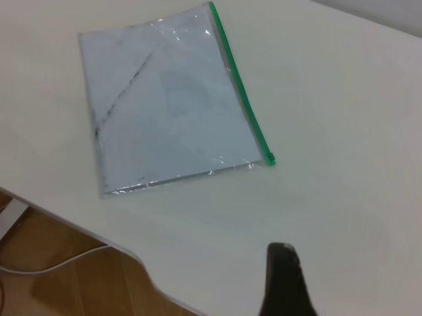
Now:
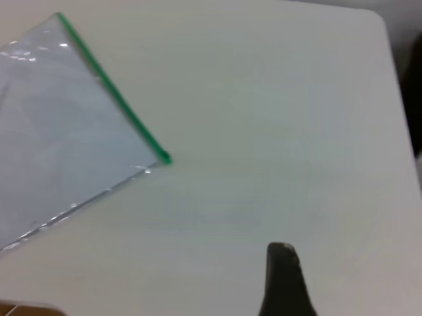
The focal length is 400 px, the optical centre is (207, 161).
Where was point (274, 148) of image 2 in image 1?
[381, 183]
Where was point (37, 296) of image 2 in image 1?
[126, 243]
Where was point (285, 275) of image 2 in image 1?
on the gripper
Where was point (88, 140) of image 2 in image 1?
[205, 122]
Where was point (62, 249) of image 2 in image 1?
[158, 210]
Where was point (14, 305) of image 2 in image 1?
[106, 244]
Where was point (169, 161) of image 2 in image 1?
[272, 163]
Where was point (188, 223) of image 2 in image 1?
[274, 226]
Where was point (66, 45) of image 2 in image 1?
[209, 33]
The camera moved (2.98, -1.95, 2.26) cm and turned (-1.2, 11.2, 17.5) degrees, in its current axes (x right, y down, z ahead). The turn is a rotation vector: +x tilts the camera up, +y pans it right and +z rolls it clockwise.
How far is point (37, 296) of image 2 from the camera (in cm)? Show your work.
Same point in image 1: (126, 243)
Lens distortion: small
With the camera's turn undone = (126, 243) rotated by (1.2, -11.2, -17.5) degrees = (71, 272)
Parallax in x = 71 − 37 = 34 px
Pixels from centre = 71 − 207 = -136 px
Depth = (focal length × move right − pixels from centre × move ahead) ÷ parallax = (400 × 2.98 − (-136) × 2.26) ÷ 34 = (1192 − (-307.36)) ÷ 34 = 1499.36 ÷ 34 = 44.1 cm
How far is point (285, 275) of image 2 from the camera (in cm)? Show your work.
Same point in image 1: it moves with the camera, so can't triangulate
Estimated depth ≈ 10.3 cm
